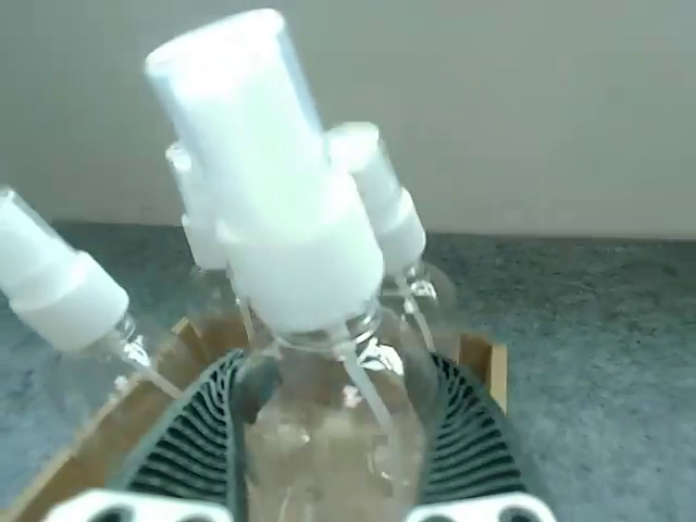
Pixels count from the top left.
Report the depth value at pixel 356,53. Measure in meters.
Close to 0.318 meters.
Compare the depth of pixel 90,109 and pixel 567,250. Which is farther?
I'd go with pixel 90,109.
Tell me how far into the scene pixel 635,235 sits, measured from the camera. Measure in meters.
Around 0.334 meters.
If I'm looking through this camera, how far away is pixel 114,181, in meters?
Its depth is about 0.428 meters.
